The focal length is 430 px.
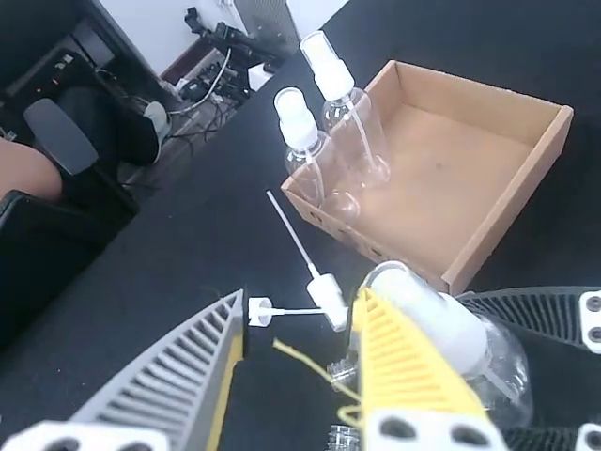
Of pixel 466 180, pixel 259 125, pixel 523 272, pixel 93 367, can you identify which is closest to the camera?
pixel 523 272

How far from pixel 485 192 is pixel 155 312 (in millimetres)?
358

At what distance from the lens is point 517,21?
47.5cm

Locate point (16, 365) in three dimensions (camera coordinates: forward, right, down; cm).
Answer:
(51.6, -32.9, 17.7)

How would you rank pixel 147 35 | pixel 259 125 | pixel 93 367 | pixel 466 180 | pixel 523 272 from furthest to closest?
pixel 147 35, pixel 259 125, pixel 93 367, pixel 466 180, pixel 523 272

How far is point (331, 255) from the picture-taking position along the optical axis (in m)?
0.425

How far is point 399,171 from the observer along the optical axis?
1.418 feet

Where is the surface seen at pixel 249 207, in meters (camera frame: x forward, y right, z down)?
(0.493, -0.046, -0.013)

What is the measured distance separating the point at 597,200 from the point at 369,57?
30.8 centimetres

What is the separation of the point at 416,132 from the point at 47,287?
590mm

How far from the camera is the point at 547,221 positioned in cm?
36.1

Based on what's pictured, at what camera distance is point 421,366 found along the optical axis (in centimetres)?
9.0

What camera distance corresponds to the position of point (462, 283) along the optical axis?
33.8 cm

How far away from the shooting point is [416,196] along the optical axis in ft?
1.353

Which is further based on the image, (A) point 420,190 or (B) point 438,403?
(A) point 420,190

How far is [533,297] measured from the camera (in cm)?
18.1

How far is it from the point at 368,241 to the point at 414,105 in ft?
0.590

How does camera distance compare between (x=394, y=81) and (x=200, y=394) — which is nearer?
(x=200, y=394)

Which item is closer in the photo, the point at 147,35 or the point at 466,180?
the point at 466,180

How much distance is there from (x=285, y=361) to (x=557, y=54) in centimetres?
40.8

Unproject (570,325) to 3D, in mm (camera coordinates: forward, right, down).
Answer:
(166, 109, 41)

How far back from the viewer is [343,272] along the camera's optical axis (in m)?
0.412

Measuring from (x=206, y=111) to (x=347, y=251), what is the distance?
4.403ft
